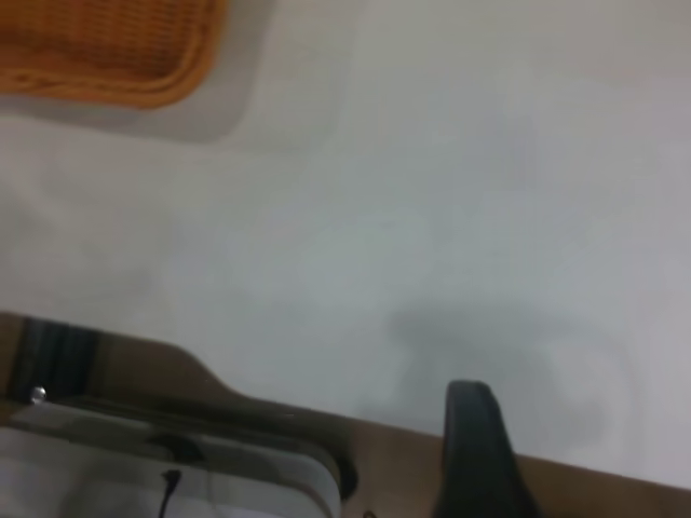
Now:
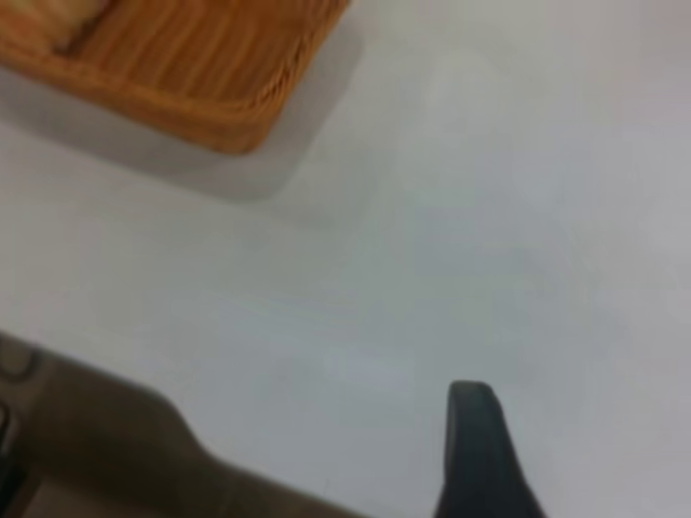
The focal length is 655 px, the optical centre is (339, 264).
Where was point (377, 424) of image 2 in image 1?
[375, 343]
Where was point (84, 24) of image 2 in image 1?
out of view
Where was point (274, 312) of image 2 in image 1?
[262, 254]
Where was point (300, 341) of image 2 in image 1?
[292, 278]
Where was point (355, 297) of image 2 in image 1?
[336, 223]
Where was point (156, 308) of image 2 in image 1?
[151, 271]
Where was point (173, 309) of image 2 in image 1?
[167, 269]
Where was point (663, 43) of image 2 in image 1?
out of view
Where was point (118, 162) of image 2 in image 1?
[70, 123]
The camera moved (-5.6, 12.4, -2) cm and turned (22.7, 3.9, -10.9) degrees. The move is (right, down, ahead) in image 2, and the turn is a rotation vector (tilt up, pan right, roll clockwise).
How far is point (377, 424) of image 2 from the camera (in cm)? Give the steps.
Same point in image 1: (375, 343)
Lens distortion: small
With the camera's turn undone = (375, 343) rotated by (-22.7, -3.9, 10.9) degrees = (287, 636)
Disparity in y = 636 - 424 = 212 px
Pixels from centre = 636 - 264 = 372 px
Depth = (focal length * move down - pixels from centre * move ahead) / disparity = (655 * 12.4 - 372 * (-2)) / 212 = (8122 - (-744)) / 212 = 8866 / 212 = 41.8 cm
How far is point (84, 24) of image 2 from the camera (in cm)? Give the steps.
Same point in image 1: out of view, so can't triangulate
Depth by eye ≈ 51.7 cm
